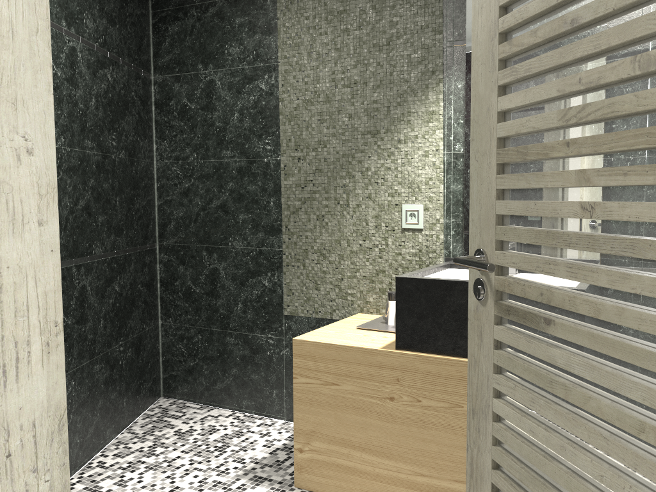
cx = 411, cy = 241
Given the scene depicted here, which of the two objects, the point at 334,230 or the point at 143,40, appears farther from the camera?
the point at 143,40

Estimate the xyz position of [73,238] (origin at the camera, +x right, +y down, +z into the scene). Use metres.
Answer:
(-1.69, -0.02, 2.80)

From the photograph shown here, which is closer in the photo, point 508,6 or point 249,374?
point 508,6

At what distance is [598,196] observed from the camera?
3.72 feet

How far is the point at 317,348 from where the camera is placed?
8.48 feet

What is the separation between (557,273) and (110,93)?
2947 mm

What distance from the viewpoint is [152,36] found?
371 cm

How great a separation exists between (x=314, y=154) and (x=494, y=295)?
2064 millimetres

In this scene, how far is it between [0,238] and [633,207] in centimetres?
97

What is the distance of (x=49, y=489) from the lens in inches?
29.9

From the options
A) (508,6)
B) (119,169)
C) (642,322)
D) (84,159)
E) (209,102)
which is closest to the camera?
(642,322)

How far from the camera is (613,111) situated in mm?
1059

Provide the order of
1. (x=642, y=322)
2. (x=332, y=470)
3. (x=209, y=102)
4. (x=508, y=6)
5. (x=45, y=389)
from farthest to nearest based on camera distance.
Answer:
(x=209, y=102), (x=332, y=470), (x=508, y=6), (x=642, y=322), (x=45, y=389)

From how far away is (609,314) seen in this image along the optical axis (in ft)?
3.55

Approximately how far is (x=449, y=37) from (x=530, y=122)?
5.82 feet

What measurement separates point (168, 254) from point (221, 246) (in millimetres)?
467

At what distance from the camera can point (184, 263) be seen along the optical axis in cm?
374

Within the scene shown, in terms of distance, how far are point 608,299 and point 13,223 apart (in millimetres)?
989

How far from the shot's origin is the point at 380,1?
304 centimetres

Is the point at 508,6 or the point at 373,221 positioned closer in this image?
the point at 508,6

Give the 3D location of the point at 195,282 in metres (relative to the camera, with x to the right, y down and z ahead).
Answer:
(-1.44, 0.27, 3.71)

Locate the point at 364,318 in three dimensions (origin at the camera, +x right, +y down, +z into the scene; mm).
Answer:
(-260, 423, 3077)

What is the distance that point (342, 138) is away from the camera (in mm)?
3186
